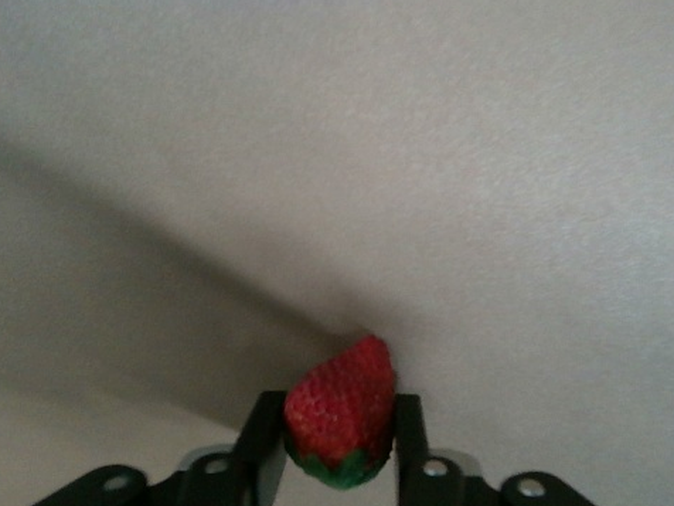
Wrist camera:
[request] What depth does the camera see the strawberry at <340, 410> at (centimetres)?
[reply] 13.6cm
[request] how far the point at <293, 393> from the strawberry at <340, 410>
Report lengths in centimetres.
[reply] 1.4cm
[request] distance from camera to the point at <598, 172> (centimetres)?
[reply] 14.1cm
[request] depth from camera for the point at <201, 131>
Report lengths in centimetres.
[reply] 13.9cm
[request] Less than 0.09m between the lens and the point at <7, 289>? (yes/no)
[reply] no
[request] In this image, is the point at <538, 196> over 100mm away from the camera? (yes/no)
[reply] yes
